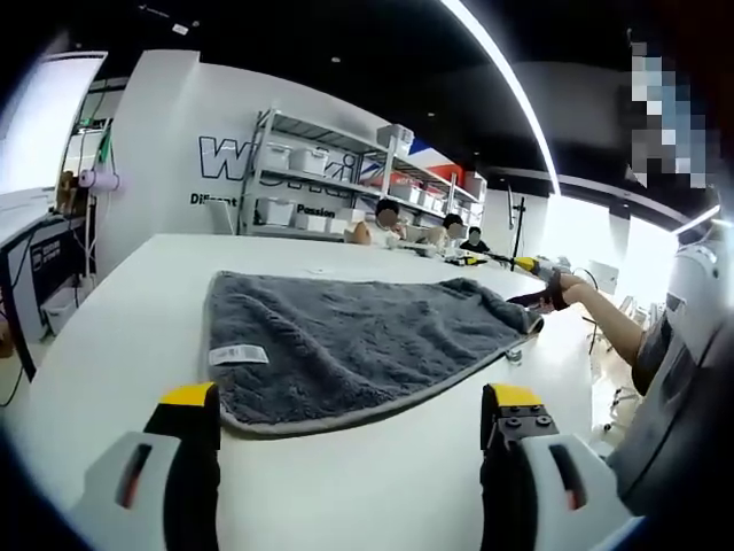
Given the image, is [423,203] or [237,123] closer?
[237,123]

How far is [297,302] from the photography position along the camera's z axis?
0.324 m

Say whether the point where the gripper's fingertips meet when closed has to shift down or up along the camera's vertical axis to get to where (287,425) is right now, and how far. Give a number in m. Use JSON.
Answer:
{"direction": "down", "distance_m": 0.043}

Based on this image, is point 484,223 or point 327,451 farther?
point 484,223

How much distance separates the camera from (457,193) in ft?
13.814

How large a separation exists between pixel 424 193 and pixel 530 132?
7.418ft

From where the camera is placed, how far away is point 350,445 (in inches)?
5.00

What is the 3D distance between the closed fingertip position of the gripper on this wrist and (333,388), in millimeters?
59

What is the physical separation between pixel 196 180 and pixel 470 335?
265.2 cm

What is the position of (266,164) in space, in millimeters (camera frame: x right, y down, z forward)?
(-850, -1018, 1915)

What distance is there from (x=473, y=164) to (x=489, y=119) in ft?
6.096

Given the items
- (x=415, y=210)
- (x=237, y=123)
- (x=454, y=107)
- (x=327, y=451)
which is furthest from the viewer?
(x=415, y=210)

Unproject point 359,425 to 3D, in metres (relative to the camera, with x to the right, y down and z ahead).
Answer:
(-0.001, 0.103, 0.147)

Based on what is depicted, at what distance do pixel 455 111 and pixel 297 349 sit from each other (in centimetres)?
391.6

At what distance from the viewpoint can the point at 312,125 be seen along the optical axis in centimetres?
204.9

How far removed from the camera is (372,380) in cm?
18.9

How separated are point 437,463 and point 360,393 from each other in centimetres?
7.8

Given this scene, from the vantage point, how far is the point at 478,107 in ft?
8.358

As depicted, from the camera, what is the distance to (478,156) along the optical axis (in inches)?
163.25

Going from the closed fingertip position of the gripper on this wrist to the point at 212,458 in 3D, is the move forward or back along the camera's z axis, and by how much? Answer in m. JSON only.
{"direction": "back", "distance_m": 0.072}

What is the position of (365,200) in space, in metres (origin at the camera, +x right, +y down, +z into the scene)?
(0.067, -1.067, 3.258)

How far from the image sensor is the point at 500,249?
16.546ft

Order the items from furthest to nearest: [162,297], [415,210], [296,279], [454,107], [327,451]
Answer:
[415,210], [454,107], [296,279], [162,297], [327,451]

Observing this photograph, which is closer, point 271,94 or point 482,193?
point 271,94

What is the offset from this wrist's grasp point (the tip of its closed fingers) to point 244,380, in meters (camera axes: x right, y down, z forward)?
(-0.084, 0.027, 0.031)

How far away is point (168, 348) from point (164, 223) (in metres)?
2.511

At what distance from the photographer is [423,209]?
10.871 feet
